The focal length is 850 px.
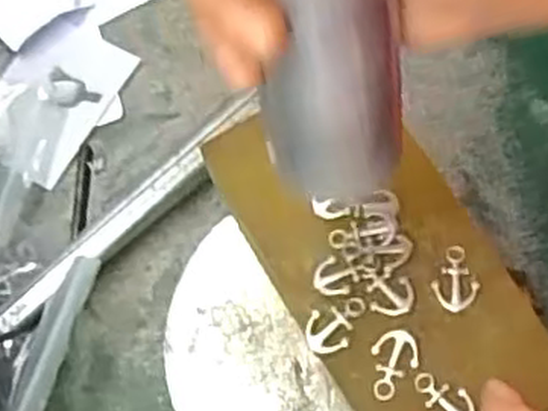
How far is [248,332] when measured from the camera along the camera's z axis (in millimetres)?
327

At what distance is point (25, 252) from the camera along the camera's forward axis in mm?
381

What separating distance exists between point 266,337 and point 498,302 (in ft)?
0.298

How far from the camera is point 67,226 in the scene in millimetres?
394

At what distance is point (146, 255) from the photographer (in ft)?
1.249

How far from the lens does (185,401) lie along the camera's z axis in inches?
12.62

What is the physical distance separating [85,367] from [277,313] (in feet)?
0.300

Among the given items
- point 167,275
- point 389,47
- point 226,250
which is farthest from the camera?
point 167,275

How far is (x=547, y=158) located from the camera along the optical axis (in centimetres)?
37.2

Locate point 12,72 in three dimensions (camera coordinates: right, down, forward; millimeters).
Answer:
(-118, -60, 417)

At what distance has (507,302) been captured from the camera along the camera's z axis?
0.288 meters

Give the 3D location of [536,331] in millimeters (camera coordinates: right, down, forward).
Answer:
(91, 43, 283)

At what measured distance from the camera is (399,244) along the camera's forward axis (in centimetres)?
29.8

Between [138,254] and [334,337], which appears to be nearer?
[334,337]

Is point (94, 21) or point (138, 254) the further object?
point (94, 21)

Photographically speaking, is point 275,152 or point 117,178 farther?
point 117,178

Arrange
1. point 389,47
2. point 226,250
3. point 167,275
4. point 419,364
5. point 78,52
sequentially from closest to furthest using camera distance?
1. point 389,47
2. point 419,364
3. point 226,250
4. point 167,275
5. point 78,52

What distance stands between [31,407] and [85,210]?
0.098m

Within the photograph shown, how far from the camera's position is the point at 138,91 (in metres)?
0.414

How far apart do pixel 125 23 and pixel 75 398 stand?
17.9 centimetres

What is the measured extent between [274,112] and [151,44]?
212 millimetres

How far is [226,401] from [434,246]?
3.83 inches

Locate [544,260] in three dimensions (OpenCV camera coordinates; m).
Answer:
(0.116, 0.023, 0.353)
